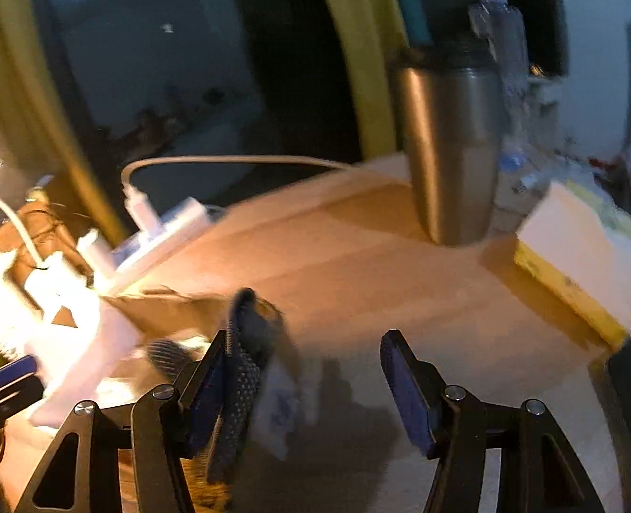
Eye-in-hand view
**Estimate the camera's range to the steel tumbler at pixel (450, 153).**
18.1 cm.

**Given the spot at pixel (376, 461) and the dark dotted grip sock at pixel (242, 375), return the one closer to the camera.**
The dark dotted grip sock at pixel (242, 375).

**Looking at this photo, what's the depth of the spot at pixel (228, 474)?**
9.2 cm.

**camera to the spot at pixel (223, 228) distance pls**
36.7 cm.

